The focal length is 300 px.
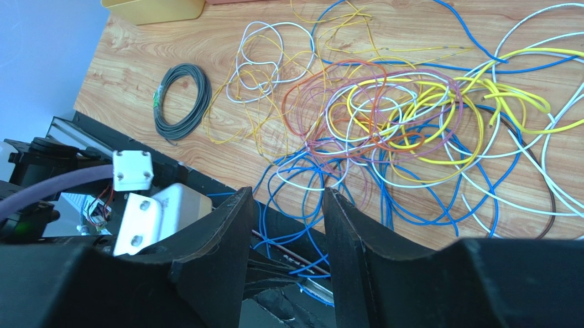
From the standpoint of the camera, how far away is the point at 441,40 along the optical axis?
0.938 feet

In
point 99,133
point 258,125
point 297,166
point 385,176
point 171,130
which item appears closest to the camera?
point 385,176

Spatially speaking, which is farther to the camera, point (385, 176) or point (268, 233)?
point (268, 233)

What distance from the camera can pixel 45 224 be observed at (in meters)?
0.231

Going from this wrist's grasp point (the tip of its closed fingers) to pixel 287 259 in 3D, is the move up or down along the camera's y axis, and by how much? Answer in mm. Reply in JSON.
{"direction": "down", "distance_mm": 89}

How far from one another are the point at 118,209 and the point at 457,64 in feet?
1.671

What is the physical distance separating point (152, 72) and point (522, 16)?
20.59 inches

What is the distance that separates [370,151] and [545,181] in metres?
0.138

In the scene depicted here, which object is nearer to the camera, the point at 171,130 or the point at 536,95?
the point at 536,95

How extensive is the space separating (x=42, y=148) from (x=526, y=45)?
0.535 meters

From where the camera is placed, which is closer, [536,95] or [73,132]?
[536,95]

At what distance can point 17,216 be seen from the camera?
0.202 m

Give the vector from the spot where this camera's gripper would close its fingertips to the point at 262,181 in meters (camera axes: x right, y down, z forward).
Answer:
(-0.031, 0.006, 0.209)

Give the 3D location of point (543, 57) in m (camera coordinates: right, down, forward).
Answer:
(0.212, -0.087, 0.242)

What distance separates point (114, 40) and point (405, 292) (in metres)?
0.744

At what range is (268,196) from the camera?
34.9 centimetres

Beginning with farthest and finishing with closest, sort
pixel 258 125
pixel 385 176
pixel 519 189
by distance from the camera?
1. pixel 258 125
2. pixel 385 176
3. pixel 519 189

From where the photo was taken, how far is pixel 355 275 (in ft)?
0.242

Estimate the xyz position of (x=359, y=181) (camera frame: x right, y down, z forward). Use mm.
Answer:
(72, 19, 298)

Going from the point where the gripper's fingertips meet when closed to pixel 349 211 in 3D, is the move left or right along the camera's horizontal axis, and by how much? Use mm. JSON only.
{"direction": "right", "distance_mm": 23}

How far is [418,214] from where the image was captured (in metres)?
0.265

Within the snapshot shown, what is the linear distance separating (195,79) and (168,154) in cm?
12.4

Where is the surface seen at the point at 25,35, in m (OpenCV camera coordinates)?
(-0.538, -0.261, 0.598)

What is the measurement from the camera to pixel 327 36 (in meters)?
0.352

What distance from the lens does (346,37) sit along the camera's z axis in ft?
1.114

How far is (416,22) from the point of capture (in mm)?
302

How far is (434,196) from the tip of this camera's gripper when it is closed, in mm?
169
